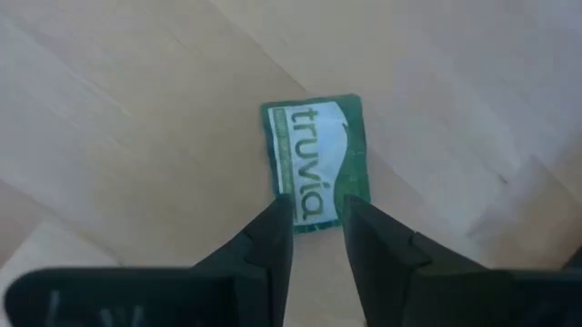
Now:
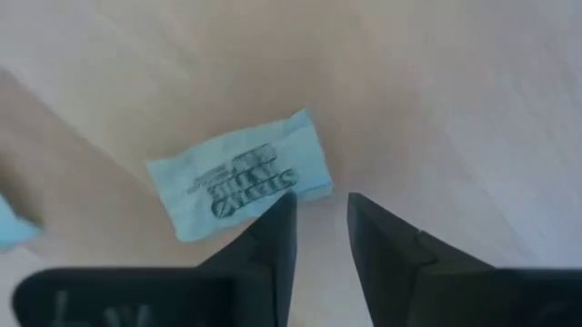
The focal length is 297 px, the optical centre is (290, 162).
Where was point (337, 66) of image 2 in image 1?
out of view
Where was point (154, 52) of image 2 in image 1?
out of view
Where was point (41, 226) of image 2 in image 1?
out of view
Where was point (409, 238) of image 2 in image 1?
on the gripper
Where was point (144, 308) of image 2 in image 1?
on the gripper
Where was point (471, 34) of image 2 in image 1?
out of view
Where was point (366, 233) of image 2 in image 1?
on the gripper
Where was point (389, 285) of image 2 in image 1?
on the gripper
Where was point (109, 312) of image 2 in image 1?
on the gripper
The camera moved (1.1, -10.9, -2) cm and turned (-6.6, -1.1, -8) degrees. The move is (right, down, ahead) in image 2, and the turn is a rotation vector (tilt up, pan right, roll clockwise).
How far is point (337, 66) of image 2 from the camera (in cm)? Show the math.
Same point in image 1: out of view, so can't triangulate
Depth by eye ≈ 9.8 cm
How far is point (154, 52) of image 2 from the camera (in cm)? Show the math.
Same point in image 1: out of view, so can't triangulate
Depth by eye ≈ 9.3 cm
